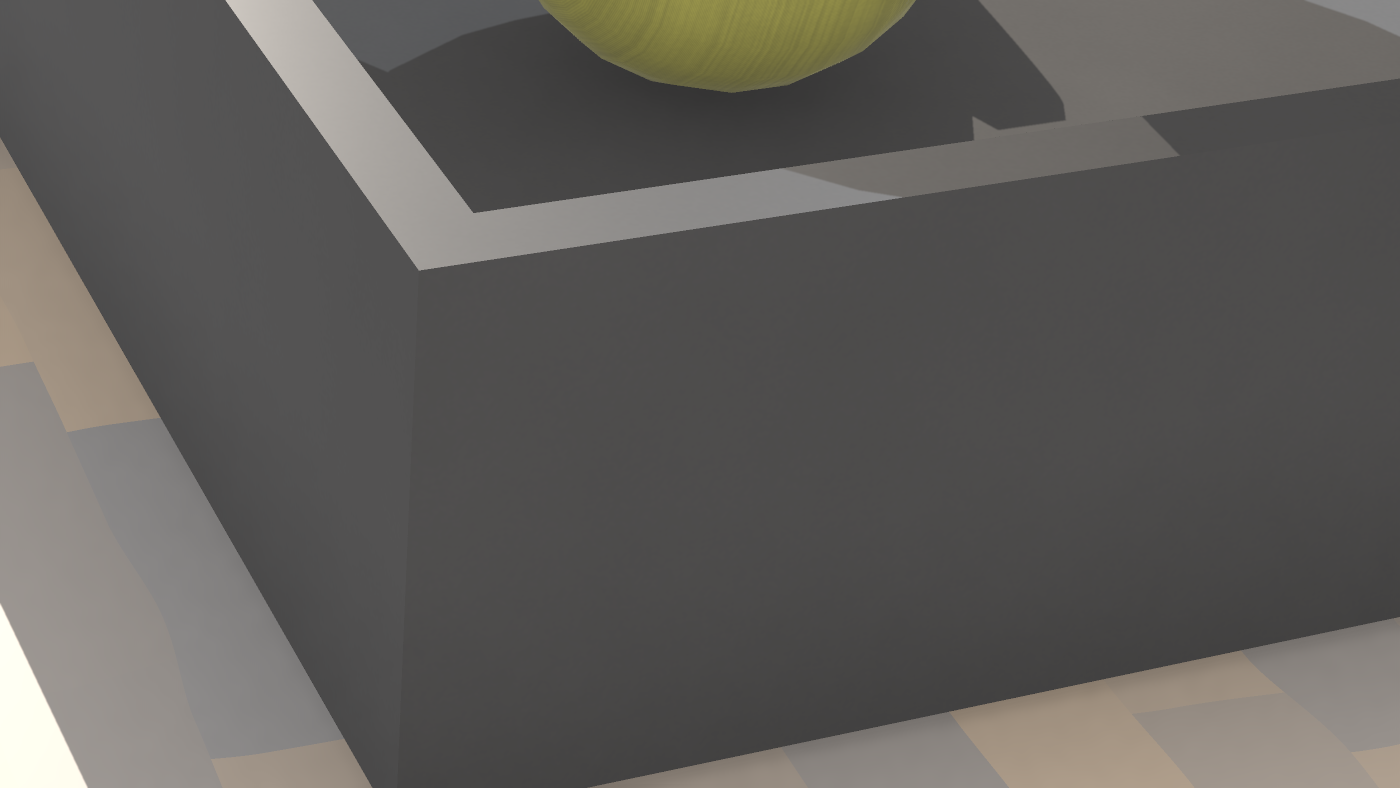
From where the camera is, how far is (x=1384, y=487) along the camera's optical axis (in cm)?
47.5

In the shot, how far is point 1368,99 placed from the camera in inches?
17.65

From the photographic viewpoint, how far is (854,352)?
1.403 ft

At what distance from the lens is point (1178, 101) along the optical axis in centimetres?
60.4

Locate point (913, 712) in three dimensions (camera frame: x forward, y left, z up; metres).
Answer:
(0.461, -0.026, -0.039)

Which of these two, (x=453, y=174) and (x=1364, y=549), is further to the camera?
(x=453, y=174)

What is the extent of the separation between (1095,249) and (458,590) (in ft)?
0.274

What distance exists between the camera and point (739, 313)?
0.418 m

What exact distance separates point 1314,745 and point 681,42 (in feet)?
0.517

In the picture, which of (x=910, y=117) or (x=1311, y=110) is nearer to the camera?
(x=1311, y=110)

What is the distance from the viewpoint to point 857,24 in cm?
56.8

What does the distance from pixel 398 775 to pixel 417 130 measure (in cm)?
16.7

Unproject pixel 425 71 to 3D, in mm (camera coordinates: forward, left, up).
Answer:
(593, 43, 51)

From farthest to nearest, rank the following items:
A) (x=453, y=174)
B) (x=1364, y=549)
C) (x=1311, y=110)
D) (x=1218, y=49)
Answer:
(x=1218, y=49), (x=453, y=174), (x=1364, y=549), (x=1311, y=110)

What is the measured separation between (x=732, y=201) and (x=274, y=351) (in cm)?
6.8

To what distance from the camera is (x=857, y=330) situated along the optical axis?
42.6 centimetres

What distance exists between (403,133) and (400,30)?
18.5cm

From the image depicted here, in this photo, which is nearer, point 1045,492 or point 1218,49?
point 1045,492

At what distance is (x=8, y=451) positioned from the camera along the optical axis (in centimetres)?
50.2

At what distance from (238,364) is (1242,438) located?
12.5 centimetres

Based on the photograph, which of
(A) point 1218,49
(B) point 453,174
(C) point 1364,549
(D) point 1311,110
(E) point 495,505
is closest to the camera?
(E) point 495,505

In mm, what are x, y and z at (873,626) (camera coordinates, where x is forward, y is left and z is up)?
(451, -21, -28)

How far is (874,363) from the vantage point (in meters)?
0.430
